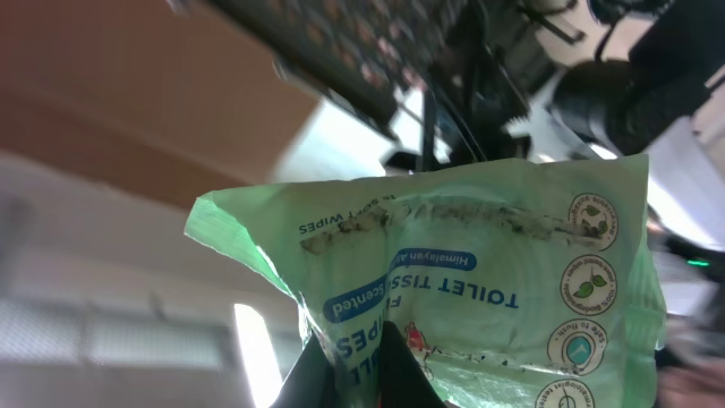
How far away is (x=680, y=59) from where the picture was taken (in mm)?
282

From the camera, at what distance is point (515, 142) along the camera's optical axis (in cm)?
33.8

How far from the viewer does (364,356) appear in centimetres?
6.9

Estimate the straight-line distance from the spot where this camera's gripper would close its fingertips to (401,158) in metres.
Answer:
0.272

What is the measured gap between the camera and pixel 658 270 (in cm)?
40.1

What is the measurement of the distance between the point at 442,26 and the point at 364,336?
1.185ft

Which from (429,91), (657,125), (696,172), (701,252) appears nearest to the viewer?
(429,91)

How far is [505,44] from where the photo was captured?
1.096 feet

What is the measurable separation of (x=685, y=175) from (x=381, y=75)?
28.7 centimetres

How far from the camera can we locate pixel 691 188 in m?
0.331

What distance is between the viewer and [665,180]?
0.325 metres

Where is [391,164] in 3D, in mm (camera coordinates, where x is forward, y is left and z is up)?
(349, -31, 36)

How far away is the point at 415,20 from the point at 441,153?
14.2 centimetres

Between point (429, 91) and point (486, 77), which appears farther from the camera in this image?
point (486, 77)

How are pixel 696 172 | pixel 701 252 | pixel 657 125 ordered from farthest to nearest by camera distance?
pixel 701 252
pixel 696 172
pixel 657 125

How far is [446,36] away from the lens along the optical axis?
367mm

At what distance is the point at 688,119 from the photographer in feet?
0.944

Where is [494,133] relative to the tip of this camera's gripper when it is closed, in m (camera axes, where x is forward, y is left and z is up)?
(0.251, -0.128, 0.101)

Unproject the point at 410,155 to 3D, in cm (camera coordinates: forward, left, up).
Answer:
(35.1, -4.9, 4.5)

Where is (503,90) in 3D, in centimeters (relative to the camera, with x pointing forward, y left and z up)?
(34.1, -13.5, 10.5)

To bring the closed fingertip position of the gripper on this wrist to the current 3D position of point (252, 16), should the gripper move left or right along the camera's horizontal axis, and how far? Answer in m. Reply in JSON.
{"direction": "left", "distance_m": 0.083}

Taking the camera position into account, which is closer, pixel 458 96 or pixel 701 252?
pixel 458 96

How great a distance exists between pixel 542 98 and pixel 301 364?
1.155 ft

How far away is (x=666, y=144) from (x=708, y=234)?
13.5cm

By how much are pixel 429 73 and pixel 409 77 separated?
0.025 metres

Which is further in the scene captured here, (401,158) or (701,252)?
(701,252)
